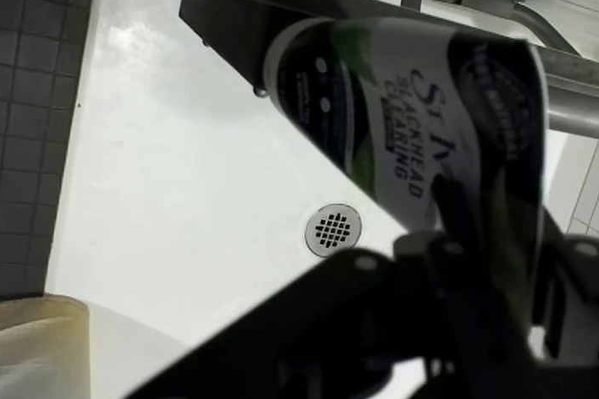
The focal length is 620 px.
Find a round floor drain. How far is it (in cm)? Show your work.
Position in the image: (334, 226)
Edge pixels: (306, 239), (358, 218)
Size in the image = sqrt((358 - 306)^2 + (239 - 218)^2) = 56 px
Physical size: about 11.4 cm
Depth = focal length * physical size / size in the image = 620 * 11.4 / 56 = 126.2 cm
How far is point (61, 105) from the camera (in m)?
0.954
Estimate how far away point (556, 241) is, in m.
0.133
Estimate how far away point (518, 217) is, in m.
0.140
